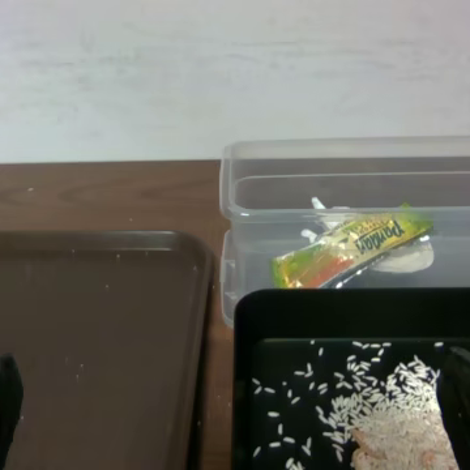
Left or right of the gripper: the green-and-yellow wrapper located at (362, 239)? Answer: right
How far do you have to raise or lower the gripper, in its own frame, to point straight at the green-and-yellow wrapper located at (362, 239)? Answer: 3.1 inches down.
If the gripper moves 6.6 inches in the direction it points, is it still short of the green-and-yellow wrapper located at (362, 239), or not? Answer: Yep.
